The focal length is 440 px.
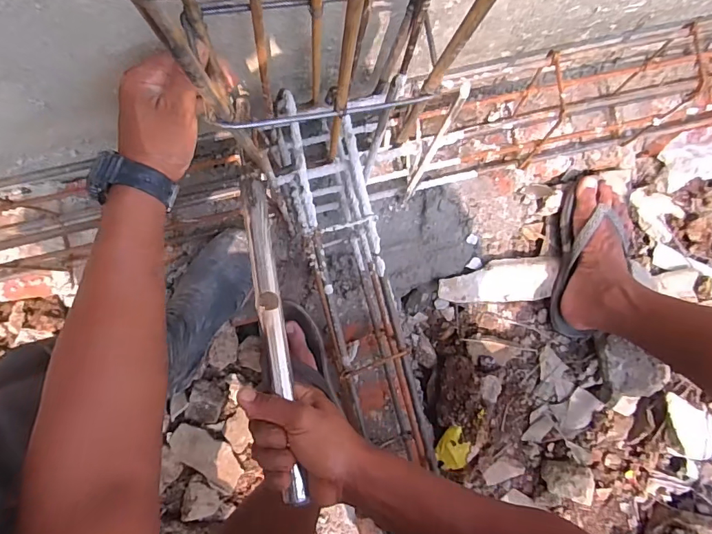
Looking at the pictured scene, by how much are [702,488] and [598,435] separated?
0.536ft

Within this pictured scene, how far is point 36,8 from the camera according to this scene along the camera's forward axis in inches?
12.60

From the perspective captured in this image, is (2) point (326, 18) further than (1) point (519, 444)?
No

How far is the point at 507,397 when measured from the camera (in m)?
0.78

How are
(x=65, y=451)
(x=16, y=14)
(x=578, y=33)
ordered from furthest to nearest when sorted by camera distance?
(x=578, y=33) > (x=16, y=14) > (x=65, y=451)

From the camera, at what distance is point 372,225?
0.51 m

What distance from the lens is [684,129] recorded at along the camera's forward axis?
0.74 metres

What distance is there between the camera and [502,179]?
0.73 metres

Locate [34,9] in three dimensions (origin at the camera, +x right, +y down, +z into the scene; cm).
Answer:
(-23.4, -18.7, 32.0)

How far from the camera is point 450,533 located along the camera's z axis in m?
0.37

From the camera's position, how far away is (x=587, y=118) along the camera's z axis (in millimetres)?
736

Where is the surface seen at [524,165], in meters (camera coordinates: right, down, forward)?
(0.263, -0.158, 0.698)

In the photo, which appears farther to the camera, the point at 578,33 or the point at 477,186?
the point at 477,186

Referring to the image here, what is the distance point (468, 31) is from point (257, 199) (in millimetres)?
265

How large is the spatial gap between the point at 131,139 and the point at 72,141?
24.1 cm

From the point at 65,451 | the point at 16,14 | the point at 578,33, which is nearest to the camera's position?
the point at 65,451

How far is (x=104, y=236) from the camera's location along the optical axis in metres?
0.35

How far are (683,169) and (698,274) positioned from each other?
18.1 cm

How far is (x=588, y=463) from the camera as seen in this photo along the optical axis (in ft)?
2.51

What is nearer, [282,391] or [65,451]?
[65,451]

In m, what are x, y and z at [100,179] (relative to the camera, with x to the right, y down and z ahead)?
(-0.215, -0.073, 0.370)

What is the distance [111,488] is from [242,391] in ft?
0.43

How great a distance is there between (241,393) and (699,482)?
763 millimetres
